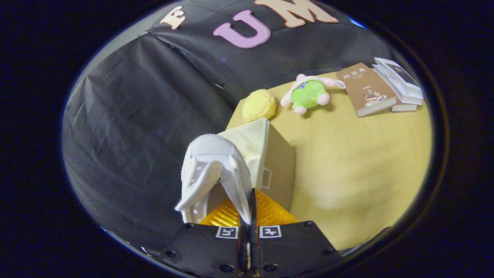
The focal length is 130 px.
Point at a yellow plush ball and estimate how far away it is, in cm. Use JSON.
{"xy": [258, 105], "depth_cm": 47.7}
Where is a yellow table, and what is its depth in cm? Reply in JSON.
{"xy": [355, 165], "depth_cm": 23.2}
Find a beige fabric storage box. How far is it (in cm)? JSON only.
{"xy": [276, 158], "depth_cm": 25.2}
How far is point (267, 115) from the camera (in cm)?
48.8
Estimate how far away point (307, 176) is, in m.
0.305
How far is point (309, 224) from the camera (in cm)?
6.4
